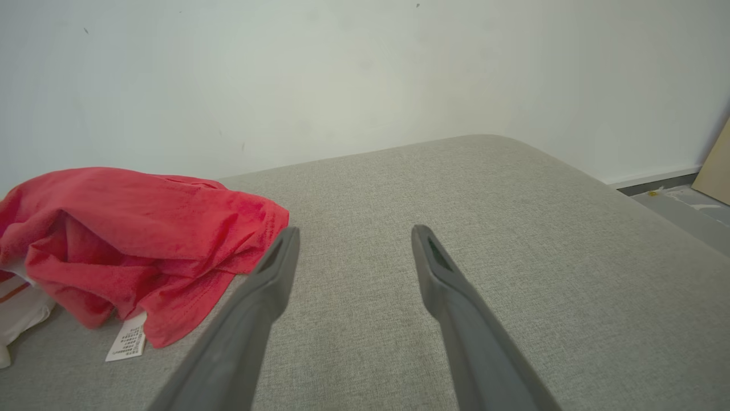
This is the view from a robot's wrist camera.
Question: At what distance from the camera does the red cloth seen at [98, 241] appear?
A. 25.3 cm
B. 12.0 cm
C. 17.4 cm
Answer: C.

